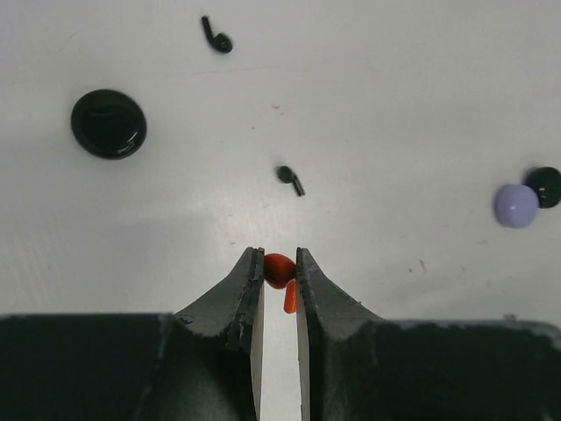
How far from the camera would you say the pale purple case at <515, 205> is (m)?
About 0.372 m from the camera.
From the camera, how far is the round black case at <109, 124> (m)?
About 0.235 m from the camera.
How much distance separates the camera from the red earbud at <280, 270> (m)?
The red earbud at <280, 270> sits about 0.144 m away.
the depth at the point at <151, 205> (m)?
Somewhere near 0.263 m.
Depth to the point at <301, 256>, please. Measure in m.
That's 0.131 m.
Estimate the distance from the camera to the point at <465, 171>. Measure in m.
Maybe 0.369 m.
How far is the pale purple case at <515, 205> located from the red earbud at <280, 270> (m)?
I get 0.345 m.
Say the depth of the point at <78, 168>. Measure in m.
Around 0.245 m.
